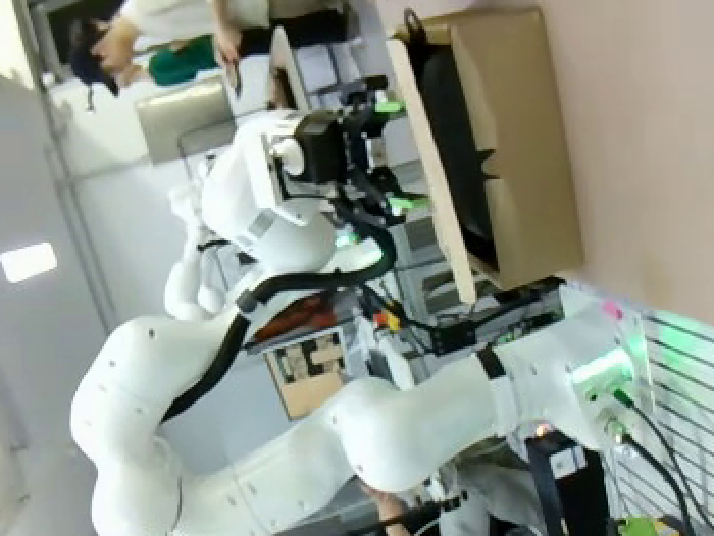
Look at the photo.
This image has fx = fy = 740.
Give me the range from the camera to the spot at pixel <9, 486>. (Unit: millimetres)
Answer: About 3096 millimetres from the camera.
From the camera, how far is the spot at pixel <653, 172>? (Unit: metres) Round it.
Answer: Somewhere near 0.51 metres.
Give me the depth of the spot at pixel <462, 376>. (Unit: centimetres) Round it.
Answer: 93 centimetres from the camera.
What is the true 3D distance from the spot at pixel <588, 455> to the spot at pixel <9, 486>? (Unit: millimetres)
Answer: 2545 millimetres or so.
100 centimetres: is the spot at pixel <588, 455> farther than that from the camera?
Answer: Yes
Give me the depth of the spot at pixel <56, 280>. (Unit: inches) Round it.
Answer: 177 inches.
